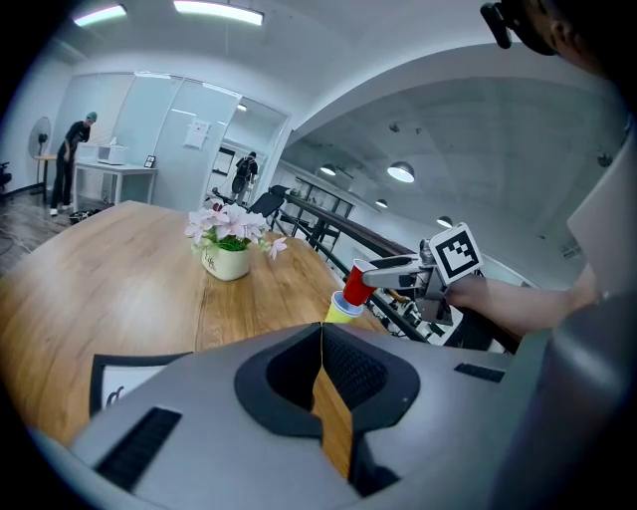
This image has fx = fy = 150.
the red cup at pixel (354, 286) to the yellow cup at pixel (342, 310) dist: 0.064 metres
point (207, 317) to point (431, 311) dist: 0.395 metres
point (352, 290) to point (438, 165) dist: 4.373 metres
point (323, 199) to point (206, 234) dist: 5.886 metres
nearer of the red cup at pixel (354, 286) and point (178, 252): the red cup at pixel (354, 286)
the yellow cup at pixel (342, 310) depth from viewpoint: 0.296 metres
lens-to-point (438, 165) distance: 2.794 metres
